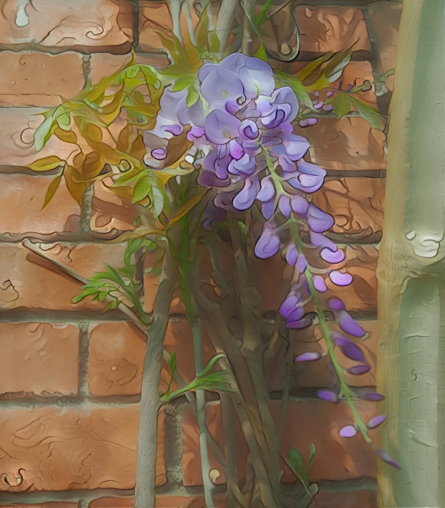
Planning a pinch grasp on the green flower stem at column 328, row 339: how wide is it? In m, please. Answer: 0.004 m
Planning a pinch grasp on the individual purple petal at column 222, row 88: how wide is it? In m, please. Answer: 0.028 m
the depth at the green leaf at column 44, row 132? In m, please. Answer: 0.525 m
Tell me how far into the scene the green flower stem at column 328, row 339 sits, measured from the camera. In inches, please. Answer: 20.7 in
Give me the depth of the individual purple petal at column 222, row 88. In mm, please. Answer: 512 mm
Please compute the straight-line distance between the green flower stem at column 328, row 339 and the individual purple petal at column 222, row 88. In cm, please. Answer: 19.6 cm
